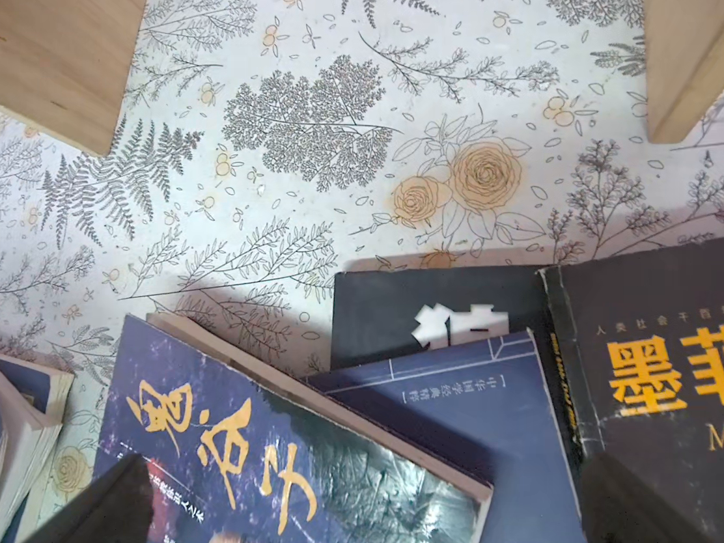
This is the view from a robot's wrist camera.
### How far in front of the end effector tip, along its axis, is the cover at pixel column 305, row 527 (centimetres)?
5.8

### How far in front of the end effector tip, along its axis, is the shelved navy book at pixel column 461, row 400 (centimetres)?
8.9

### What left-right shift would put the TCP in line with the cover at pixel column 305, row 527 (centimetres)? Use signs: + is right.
-2.8

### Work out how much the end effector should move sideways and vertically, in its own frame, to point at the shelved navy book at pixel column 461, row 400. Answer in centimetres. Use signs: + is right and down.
4.4, 7.0

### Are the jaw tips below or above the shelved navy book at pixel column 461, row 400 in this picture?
Below.

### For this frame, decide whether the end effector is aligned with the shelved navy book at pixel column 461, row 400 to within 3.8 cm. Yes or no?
No.

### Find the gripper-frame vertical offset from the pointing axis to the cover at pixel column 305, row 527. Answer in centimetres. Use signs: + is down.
11.2

